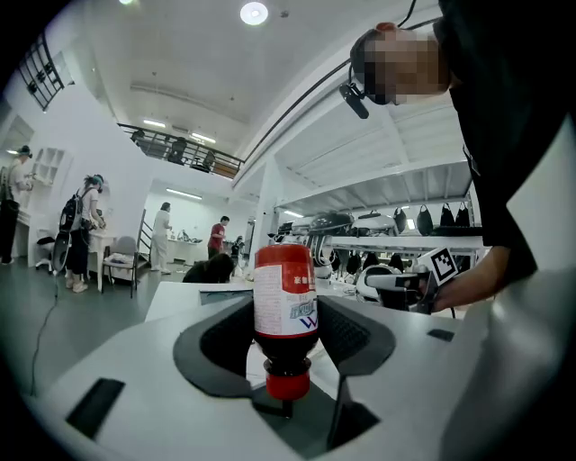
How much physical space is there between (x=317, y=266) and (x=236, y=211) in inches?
181.21

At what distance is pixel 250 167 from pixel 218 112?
401.2 cm

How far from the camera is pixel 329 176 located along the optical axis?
2.635 m

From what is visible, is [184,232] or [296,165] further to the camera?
[184,232]

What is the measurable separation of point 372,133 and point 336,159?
76.8 centimetres

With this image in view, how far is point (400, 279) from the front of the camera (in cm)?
21.1

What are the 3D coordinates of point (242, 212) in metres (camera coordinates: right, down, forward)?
(-1.743, -0.744, 5.242)

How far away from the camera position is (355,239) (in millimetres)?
783

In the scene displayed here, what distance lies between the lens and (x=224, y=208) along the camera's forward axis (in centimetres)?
482.7

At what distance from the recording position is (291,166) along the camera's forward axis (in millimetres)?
2488

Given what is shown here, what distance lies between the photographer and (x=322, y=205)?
4.901 feet

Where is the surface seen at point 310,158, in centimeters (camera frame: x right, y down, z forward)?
(40.9, -125.6, 216.3)

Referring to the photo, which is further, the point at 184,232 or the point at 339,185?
the point at 184,232

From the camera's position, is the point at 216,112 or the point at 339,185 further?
the point at 216,112

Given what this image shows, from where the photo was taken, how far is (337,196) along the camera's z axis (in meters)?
1.173

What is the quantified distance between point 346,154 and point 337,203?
117.7 centimetres

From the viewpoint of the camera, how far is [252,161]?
2.518 metres

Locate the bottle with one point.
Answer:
(285, 305)
